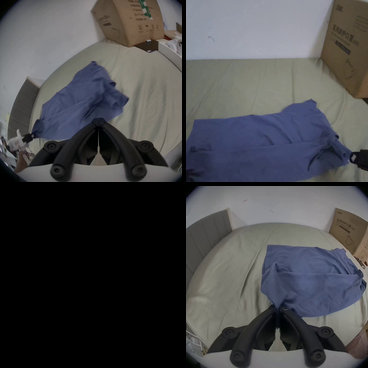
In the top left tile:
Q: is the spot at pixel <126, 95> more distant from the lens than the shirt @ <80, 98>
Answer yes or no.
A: no
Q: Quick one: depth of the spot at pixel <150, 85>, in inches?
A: 7.3
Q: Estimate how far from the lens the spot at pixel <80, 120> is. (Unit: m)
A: 0.258
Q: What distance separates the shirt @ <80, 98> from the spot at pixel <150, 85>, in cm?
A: 31.8
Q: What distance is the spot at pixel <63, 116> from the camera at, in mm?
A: 322
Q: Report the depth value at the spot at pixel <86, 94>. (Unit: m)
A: 0.317
